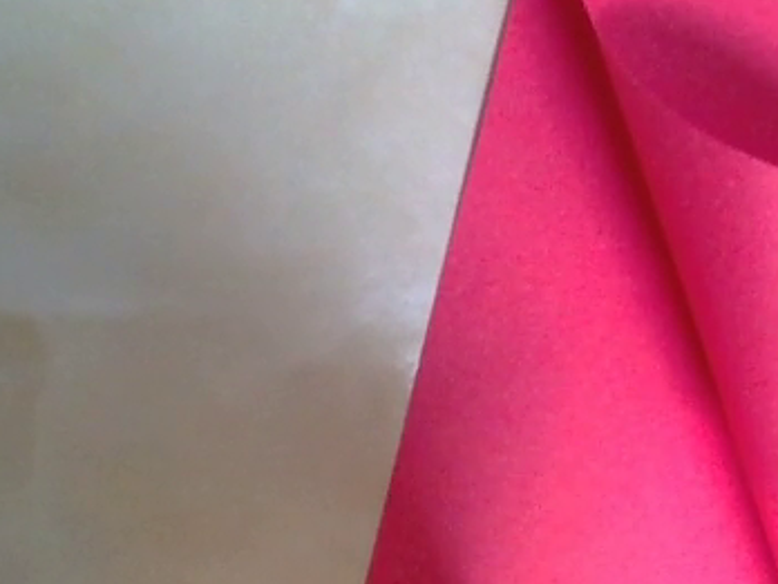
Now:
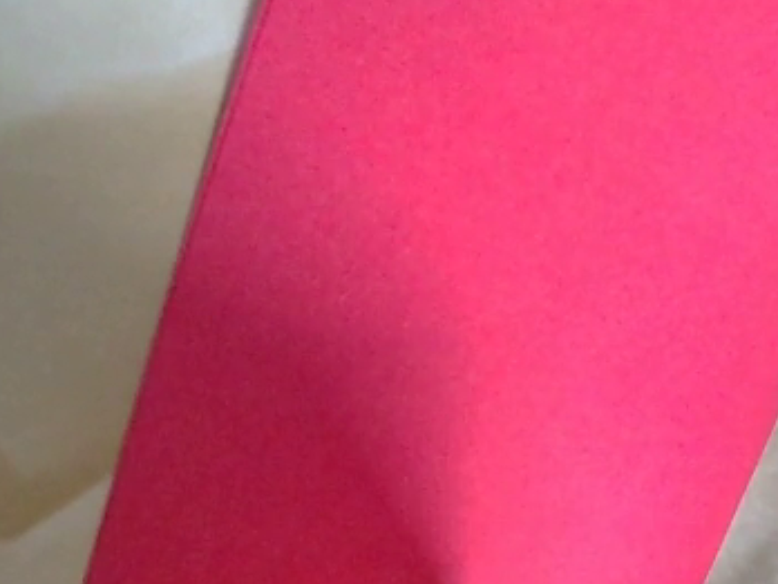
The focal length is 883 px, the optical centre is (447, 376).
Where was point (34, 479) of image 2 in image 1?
out of view
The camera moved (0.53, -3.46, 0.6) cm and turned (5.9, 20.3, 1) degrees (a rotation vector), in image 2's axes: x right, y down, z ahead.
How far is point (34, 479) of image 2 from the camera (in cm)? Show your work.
In image 1: out of view, so can't triangulate
Depth by eye ≈ 5.5 cm
